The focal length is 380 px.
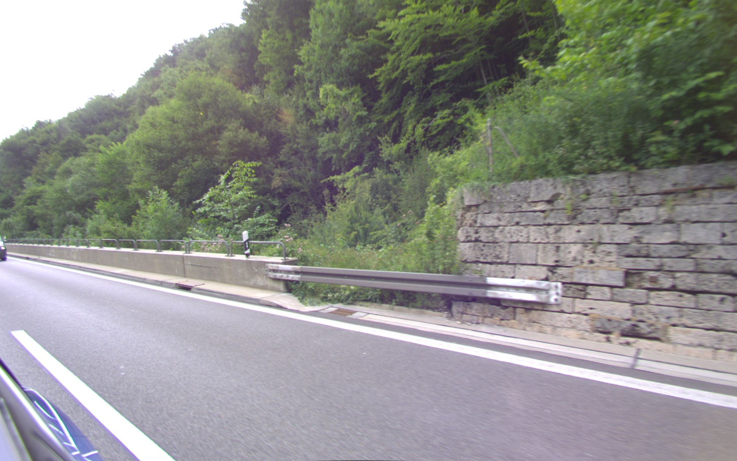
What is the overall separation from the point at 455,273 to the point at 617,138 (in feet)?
9.85

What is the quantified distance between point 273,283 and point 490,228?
5037 mm

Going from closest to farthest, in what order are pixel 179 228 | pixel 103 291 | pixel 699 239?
pixel 699 239 → pixel 103 291 → pixel 179 228

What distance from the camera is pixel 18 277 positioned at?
14.2 m

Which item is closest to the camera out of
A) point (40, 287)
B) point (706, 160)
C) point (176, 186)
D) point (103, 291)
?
point (706, 160)

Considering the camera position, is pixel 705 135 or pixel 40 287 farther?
pixel 40 287

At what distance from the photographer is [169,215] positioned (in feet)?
70.8

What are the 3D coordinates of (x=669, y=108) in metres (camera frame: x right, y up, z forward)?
(4.04, 1.54, 5.05)

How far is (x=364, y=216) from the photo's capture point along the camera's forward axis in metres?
12.9

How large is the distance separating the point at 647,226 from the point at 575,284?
1117 mm

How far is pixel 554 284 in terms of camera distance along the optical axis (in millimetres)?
5437

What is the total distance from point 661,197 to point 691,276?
1007 millimetres

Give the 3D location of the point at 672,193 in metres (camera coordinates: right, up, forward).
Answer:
(3.92, 0.43, 4.85)

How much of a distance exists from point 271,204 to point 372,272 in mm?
15259

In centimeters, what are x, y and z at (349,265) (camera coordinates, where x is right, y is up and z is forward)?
(-32, -83, 892)

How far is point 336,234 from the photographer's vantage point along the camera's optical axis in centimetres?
1256

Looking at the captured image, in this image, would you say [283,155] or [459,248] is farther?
[283,155]

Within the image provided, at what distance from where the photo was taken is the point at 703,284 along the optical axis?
4.42 meters

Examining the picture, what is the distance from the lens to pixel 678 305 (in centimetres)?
453

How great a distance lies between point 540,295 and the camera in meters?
5.48

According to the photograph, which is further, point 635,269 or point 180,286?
point 180,286

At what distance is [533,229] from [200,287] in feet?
26.2

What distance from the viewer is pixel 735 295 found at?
13.9 feet
